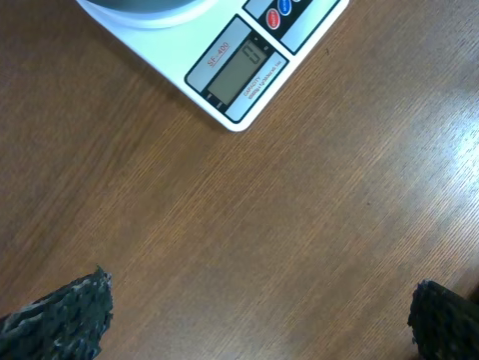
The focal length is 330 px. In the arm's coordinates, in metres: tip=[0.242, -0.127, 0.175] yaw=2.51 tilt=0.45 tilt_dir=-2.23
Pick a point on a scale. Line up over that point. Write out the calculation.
Scale: pixel (228, 46)
Where the gripper would land: (262, 218)
Gap right in the image ≈ -0.029 m
Gap up in the image ≈ 0.138 m
Image right, in the arm's axes = (cos(yaw), sin(yaw)) = (cos(2.51), sin(2.51)) = (-0.807, 0.590)
Image up, in the arm's axes = (-sin(yaw), cos(yaw)) = (-0.590, -0.807)
Move = gap right × image right + gap up × image up = -0.029 × (-0.807, 0.590) + 0.138 × (-0.590, -0.807) = (-0.058, -0.128) m
Goal = tip + move = (0.242, -0.127) + (-0.058, -0.128) = (0.184, -0.255) m
Distance to move = √((-0.058)² + (-0.128)²) = 0.141 m
Lined up before the move (within 0.02 m)? 0.141 ≥ 0.02, so no
